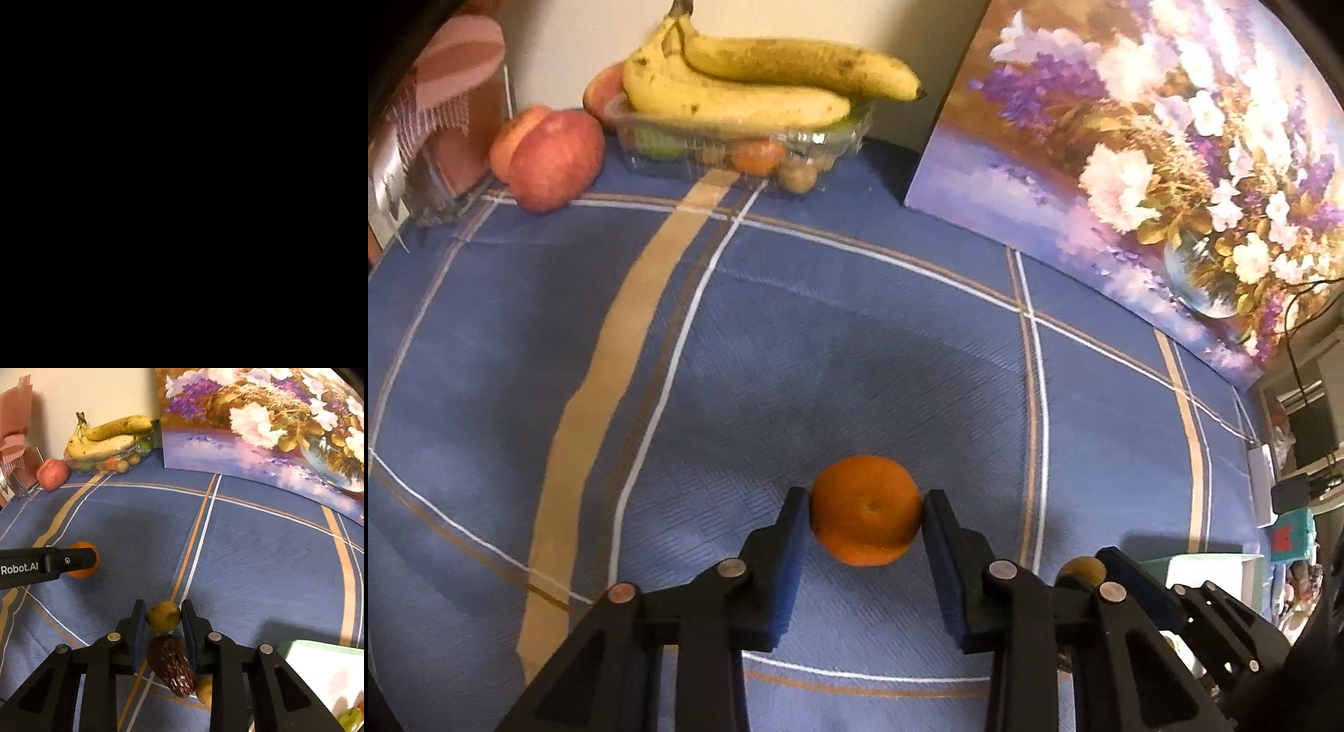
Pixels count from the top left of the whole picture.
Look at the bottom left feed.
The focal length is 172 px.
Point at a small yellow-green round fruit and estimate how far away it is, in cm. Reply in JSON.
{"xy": [164, 616], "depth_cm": 11.1}
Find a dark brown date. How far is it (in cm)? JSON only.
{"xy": [172, 665], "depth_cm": 10.4}
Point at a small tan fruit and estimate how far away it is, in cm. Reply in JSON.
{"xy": [204, 690], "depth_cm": 9.4}
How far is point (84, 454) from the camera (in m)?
0.264
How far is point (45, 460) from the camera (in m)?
0.322
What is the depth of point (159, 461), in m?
0.296
